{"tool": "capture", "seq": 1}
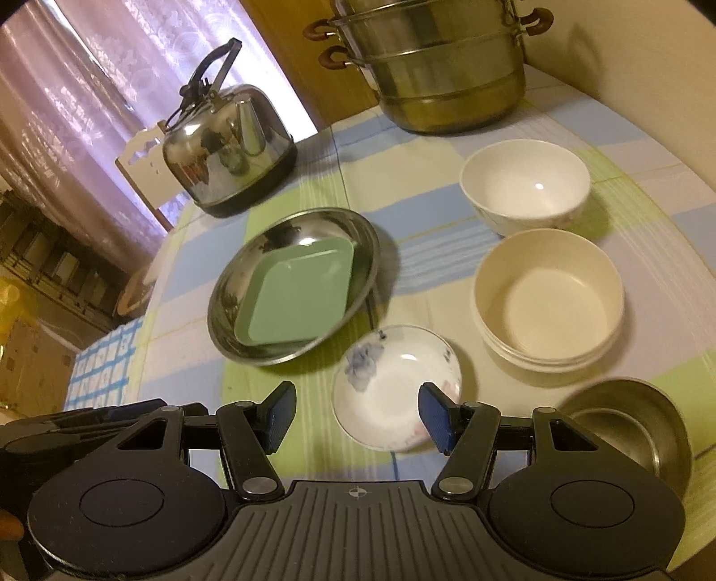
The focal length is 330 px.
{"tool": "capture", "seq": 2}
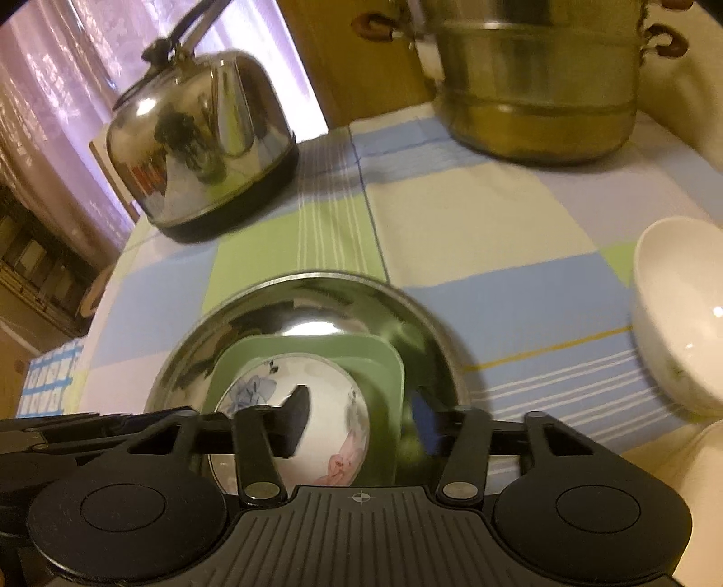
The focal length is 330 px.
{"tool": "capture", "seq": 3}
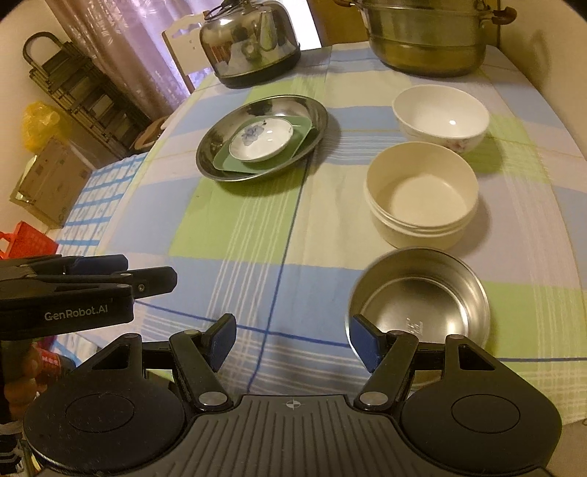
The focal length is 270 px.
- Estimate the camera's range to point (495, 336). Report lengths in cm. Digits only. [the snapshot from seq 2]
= 20.1
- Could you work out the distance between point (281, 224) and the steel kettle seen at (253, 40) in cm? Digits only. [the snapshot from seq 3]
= 44.5
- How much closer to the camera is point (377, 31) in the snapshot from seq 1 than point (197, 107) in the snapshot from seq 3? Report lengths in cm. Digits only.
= 25.8
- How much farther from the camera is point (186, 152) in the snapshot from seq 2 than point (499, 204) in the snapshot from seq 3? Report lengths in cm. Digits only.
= 4.5
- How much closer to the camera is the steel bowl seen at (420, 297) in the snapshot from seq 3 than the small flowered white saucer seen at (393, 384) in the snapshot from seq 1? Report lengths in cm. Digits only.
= 4.1
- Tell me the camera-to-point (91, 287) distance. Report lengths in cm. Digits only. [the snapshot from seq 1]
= 174.1
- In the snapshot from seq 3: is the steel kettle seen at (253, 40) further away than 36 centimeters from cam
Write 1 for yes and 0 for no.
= 1
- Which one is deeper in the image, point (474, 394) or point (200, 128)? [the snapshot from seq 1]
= point (200, 128)
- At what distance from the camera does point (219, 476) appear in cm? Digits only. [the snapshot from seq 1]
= 27.0
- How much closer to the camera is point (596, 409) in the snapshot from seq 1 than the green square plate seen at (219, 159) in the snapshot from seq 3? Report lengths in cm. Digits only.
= 23.2
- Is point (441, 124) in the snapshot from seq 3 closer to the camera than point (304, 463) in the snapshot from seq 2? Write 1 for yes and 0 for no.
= 0
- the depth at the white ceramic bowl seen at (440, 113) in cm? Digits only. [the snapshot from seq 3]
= 29.0
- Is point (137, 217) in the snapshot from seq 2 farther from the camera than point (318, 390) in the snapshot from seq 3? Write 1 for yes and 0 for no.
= 1
